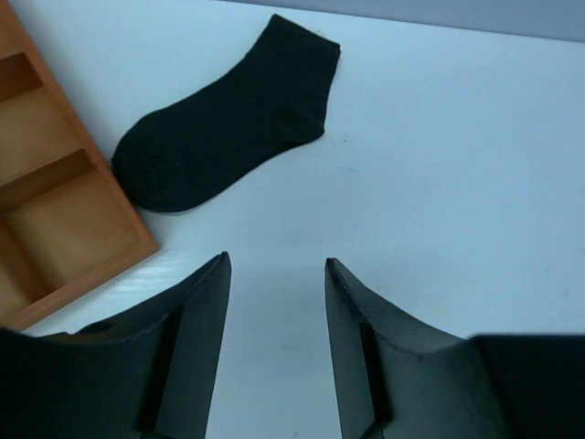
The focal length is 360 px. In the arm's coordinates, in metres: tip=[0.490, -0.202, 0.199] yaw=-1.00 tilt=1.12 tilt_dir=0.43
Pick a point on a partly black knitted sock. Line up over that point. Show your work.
Partly black knitted sock: at (189, 148)
Where the gripper would land: (229, 283)
Error right in the image ≈ -0.042 m
Error up in the image ≈ 0.117 m
Image right, in the arm's axes = (cos(yaw), sin(yaw)) = (cos(-1.00), sin(-1.00)) = (0.540, -0.841)
Image up, in the arm's axes = (-sin(yaw), cos(yaw)) = (0.841, 0.540)
Move = error right × image right + error up × image up = -0.042 × (0.540, -0.841) + 0.117 × (0.841, 0.540) = (0.076, 0.099) m
Goal = tip + move = (0.490, -0.202) + (0.076, 0.099) = (0.566, -0.103) m
Distance to move = √(0.076² + 0.099²) = 0.125 m
Lined up before the move (within 0.02 m)? 0.125 ≥ 0.02, so no
